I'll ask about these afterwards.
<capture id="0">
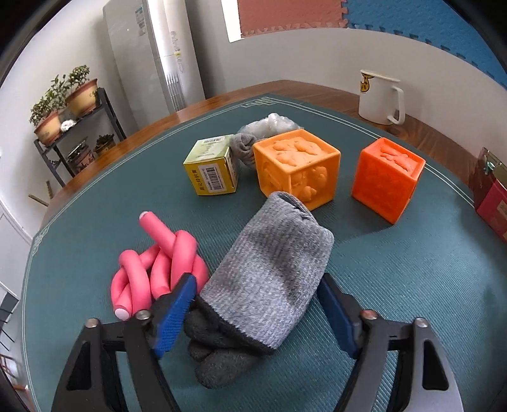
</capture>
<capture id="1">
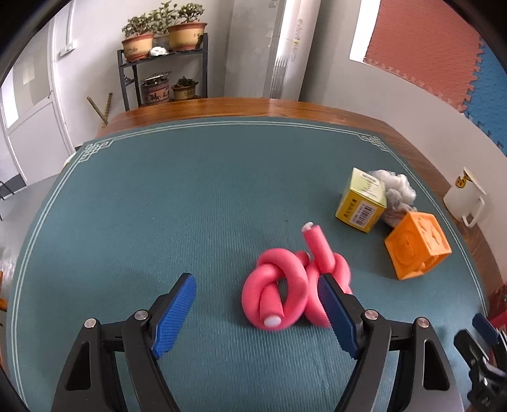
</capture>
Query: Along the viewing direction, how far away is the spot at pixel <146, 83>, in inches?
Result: 35.7
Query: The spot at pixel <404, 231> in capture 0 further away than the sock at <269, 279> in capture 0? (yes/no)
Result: yes
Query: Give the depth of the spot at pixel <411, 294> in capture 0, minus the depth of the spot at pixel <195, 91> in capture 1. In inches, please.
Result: -40.5
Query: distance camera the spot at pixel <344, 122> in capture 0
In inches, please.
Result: 11.3
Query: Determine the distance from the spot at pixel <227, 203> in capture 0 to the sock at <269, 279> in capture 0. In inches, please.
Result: 4.5
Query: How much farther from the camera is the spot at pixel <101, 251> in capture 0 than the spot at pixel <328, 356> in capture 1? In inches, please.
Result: 2.4
